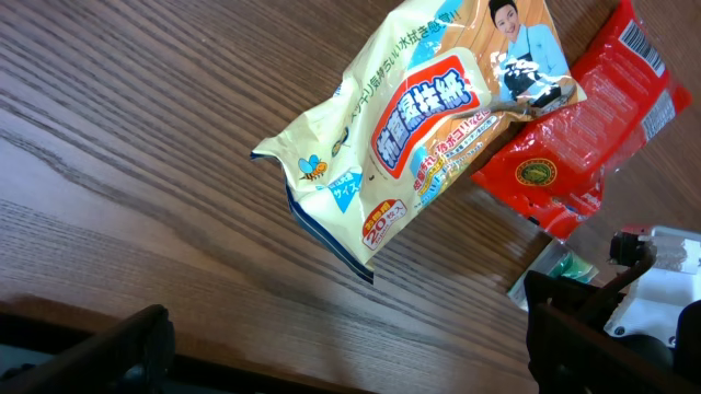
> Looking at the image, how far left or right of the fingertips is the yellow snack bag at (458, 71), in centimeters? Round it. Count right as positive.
6
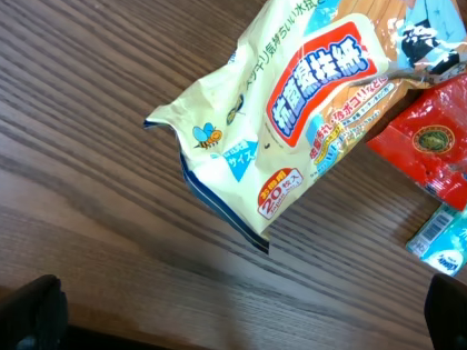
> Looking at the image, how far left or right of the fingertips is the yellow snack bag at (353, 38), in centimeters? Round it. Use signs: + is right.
6
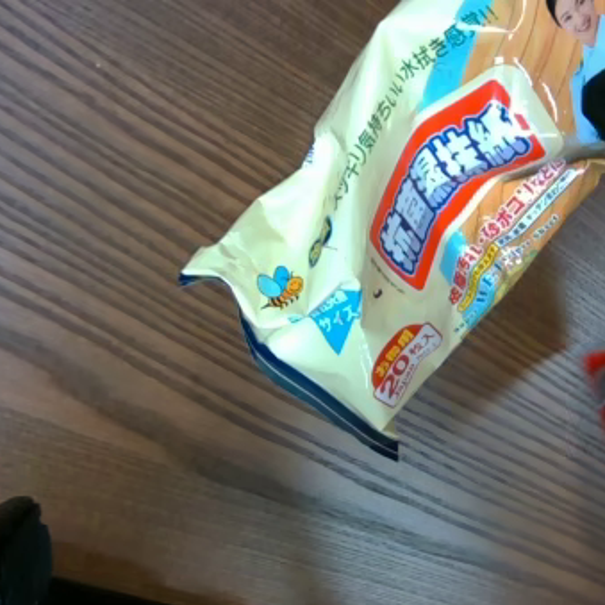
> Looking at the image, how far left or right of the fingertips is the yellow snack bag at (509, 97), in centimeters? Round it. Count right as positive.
6
